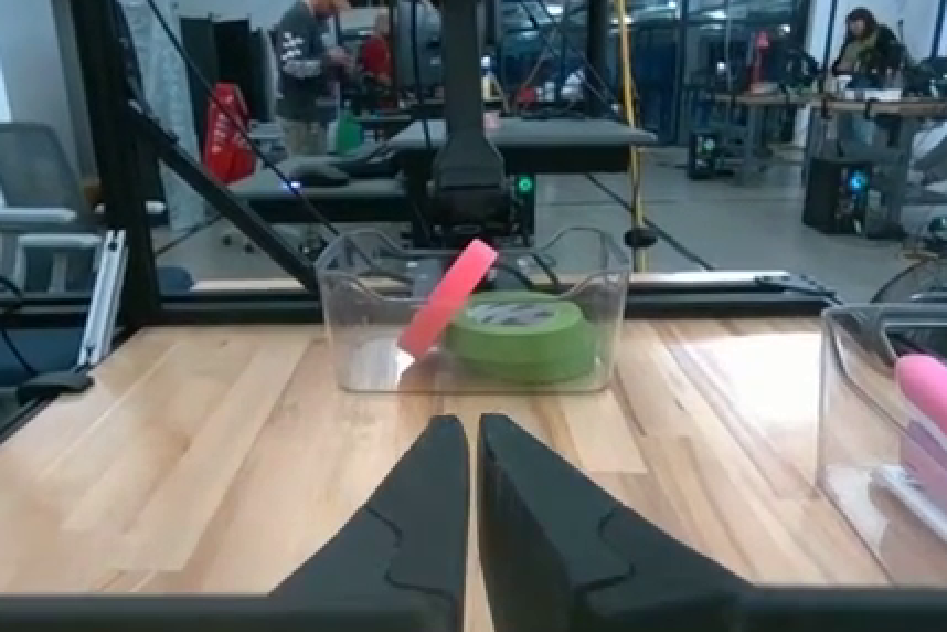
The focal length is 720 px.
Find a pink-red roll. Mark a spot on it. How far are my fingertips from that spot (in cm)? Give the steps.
Where the fingertips would meet: at (473, 444), depth ≈ 10.9 cm
Pink-red roll: at (447, 299), depth ≈ 57.2 cm
Forward = object depth - fingertip depth = 57.2 - 10.9 = 46.3 cm
Right of the fingertips ≈ 2.4 cm
Down from the fingertips ≈ -3.7 cm
Straight-line distance = sqrt(forward^2 + right^2 + down^2) = sqrt(46.3^2 + 2.4^2 + (-3.7)^2) = 46.5 cm
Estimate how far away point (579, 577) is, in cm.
6.0
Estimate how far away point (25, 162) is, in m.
2.270
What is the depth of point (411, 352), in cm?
58.3
